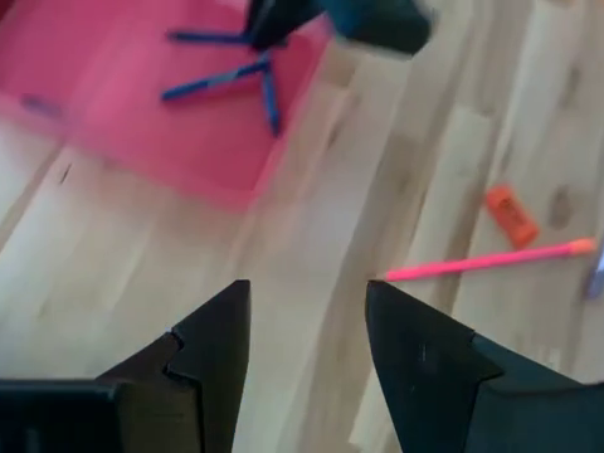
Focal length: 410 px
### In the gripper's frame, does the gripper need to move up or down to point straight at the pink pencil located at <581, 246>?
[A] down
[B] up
A

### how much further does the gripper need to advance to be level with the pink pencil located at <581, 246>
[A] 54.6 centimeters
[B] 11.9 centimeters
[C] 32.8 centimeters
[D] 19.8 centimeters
D

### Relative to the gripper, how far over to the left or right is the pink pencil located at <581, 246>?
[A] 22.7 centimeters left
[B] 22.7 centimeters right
B

